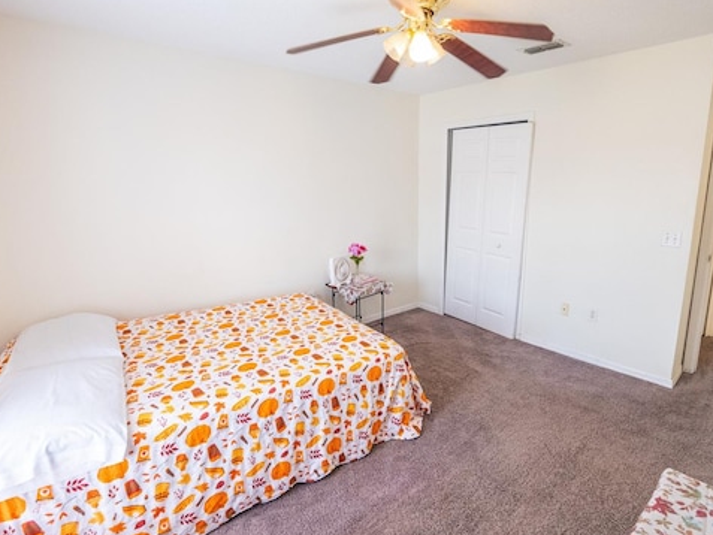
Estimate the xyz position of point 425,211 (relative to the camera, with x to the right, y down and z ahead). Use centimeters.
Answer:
(75, -61, 420)

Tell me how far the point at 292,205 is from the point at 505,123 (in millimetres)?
1981

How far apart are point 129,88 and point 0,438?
6.69ft

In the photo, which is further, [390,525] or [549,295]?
[549,295]

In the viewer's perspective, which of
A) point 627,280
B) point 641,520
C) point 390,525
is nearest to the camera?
point 641,520

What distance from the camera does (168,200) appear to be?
2.83 meters

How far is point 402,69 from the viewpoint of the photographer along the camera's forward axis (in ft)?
9.97

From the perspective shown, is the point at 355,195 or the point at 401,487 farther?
the point at 355,195

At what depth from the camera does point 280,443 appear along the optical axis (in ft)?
6.40

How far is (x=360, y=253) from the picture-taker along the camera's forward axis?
3.66m

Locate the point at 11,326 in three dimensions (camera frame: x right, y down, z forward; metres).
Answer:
(-1.98, 0.34, 2.47)

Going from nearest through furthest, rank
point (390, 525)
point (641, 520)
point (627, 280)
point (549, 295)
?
point (641, 520) < point (390, 525) < point (627, 280) < point (549, 295)

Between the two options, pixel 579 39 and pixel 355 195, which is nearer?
pixel 579 39

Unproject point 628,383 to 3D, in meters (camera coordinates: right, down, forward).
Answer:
(1.98, 0.84, 2.78)

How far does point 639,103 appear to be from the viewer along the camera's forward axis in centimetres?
254

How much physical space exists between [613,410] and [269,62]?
338 cm

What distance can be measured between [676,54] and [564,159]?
3.00 ft

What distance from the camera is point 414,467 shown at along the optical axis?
6.94ft

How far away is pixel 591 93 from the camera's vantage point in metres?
2.76

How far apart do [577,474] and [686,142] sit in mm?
2137

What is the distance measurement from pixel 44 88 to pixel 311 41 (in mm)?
1538

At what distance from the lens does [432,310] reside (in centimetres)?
437

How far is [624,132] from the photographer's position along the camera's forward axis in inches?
104
